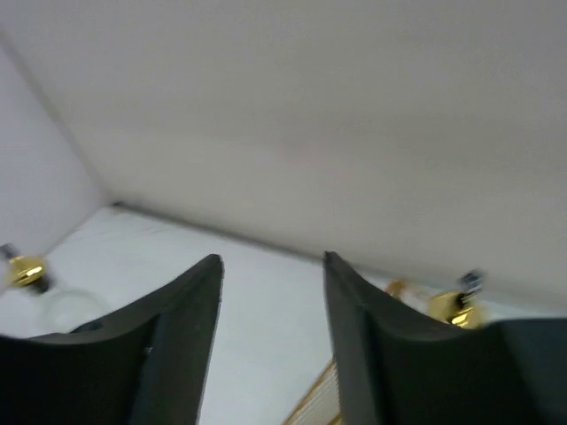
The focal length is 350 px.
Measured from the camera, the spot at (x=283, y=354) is 52 cm away.
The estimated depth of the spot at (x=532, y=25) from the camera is 31 cm.
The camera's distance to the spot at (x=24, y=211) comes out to 70 cm.
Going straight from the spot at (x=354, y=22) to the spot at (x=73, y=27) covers 44 cm.
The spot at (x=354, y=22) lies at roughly 37 cm from the camera.
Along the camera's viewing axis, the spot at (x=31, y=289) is 35 cm out.
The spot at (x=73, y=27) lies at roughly 53 cm from the camera.
